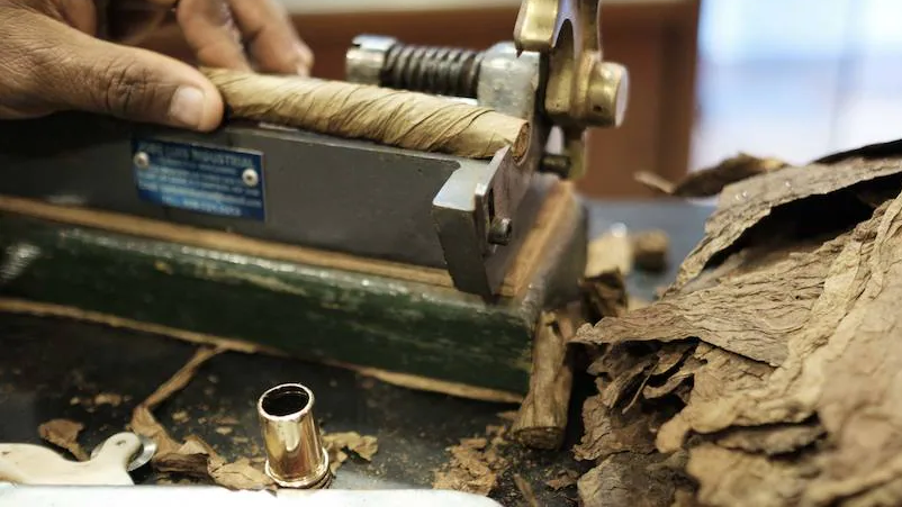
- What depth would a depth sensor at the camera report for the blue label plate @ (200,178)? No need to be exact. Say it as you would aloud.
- four hundred fifty-nine millimetres
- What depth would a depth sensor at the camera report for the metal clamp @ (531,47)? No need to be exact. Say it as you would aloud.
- four hundred thirteen millimetres
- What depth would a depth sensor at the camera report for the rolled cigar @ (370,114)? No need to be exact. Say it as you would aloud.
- four hundred thirty-seven millimetres
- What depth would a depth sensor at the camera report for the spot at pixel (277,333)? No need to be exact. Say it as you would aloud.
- four hundred sixty-six millimetres
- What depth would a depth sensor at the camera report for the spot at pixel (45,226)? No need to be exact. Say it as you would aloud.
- four hundred eighty-three millimetres
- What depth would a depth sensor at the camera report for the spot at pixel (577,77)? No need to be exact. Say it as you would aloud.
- four hundred forty-one millimetres
